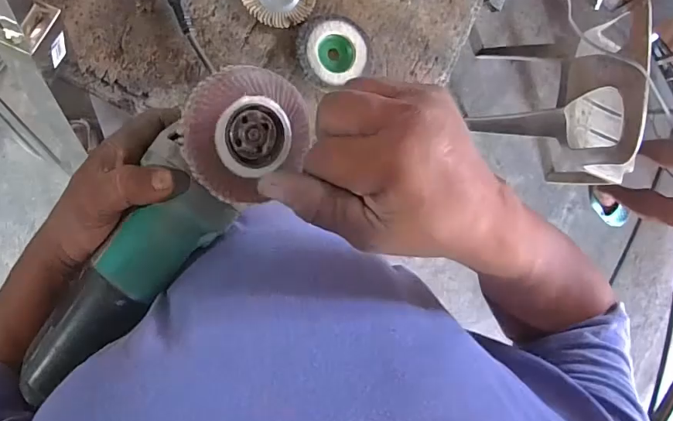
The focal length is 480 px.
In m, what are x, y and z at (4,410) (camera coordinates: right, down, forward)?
(-0.209, 0.144, 0.242)

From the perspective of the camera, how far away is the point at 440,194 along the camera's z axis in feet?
0.734

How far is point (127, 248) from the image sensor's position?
0.274m

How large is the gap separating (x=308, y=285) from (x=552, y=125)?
43.38 inches

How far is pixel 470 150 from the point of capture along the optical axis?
24.8 cm

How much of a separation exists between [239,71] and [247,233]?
0.118 m

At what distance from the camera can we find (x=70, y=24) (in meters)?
0.479

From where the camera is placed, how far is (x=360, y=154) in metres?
0.227

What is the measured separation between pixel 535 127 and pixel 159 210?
115.6 cm

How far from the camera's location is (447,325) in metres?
0.278

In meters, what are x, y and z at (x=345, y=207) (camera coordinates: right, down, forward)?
(0.005, -0.001, 0.237)

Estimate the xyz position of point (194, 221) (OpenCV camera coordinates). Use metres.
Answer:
(-0.089, 0.008, 0.292)

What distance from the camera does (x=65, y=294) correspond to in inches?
11.58

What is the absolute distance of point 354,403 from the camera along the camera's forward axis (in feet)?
0.701

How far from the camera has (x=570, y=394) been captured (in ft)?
0.838
